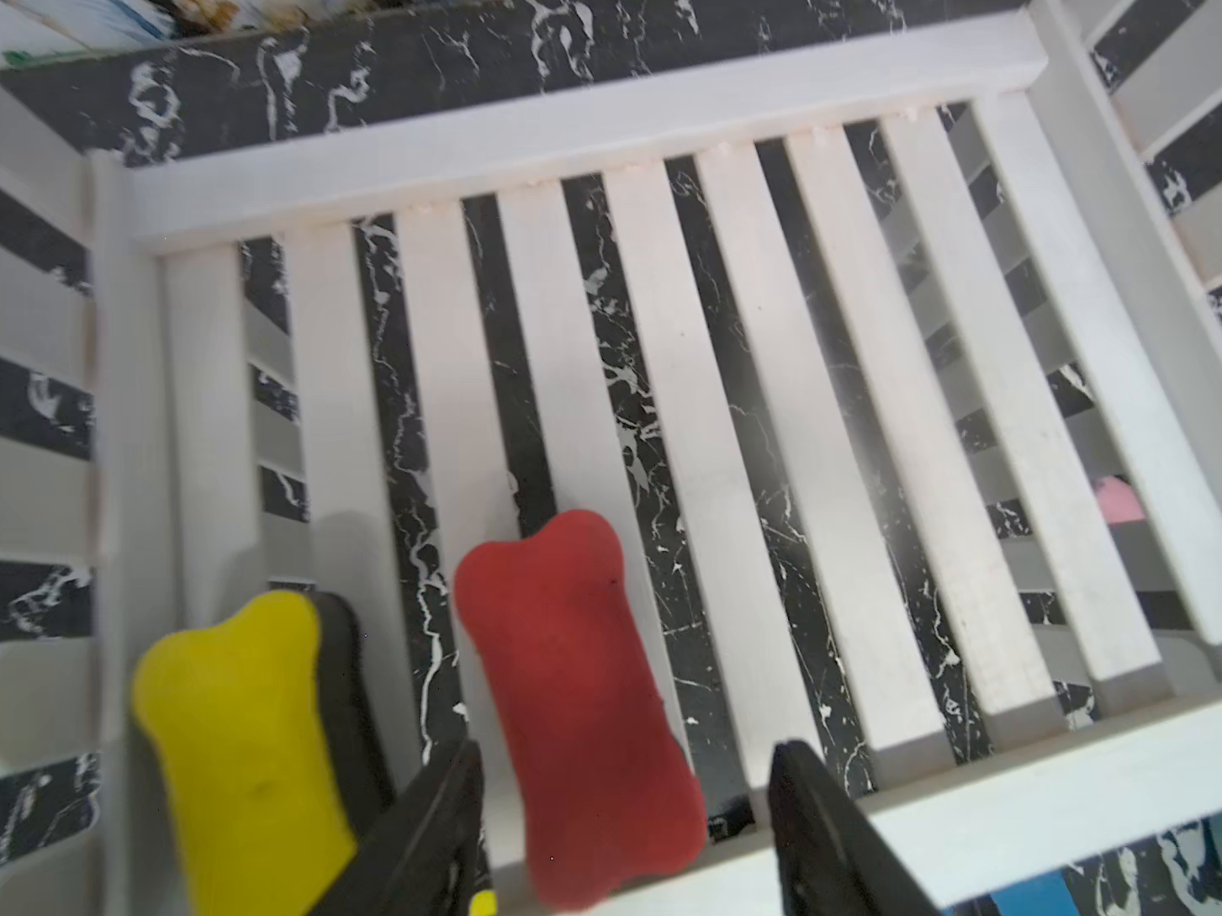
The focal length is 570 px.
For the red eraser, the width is 31 millimeters.
